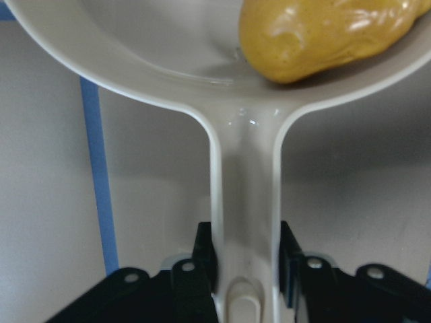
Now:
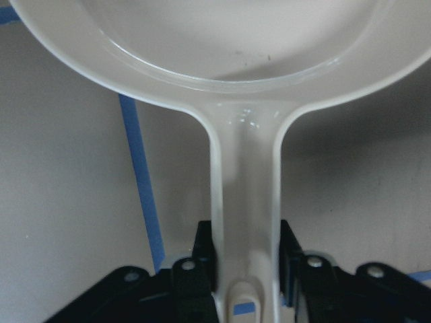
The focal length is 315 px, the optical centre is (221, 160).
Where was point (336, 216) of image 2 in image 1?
hidden
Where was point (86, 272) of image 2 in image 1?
[30, 282]
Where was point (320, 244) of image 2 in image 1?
hidden
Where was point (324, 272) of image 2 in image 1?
on the gripper
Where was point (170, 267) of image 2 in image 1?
on the gripper
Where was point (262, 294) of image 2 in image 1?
moved
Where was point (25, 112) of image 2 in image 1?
out of view
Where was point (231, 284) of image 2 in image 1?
moved
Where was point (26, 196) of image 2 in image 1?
out of view
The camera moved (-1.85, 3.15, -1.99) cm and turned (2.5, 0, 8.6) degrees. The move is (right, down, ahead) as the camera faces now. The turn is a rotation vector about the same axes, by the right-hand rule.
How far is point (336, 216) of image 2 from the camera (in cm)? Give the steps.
Same point in image 1: hidden, so can't triangulate
Estimated depth ~ 24.5 cm
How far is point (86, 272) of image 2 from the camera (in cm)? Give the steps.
Same point in image 1: (30, 282)
Lens distortion: small
With the camera's turn undone = (30, 282) rotated by (-2.5, 0, -8.6) degrees = (48, 326)
Shift in y = 326 - 272 = 54 px
Pixels from centre = 326 - 160 = 166 px
Depth = (focal length * move down - pixels from centre * move ahead) / shift = (315 * 3.15 - 166 * (-1.99)) / 54 = (992.25 - (-330.34)) / 54 = 1322.59 / 54 = 24.5 cm
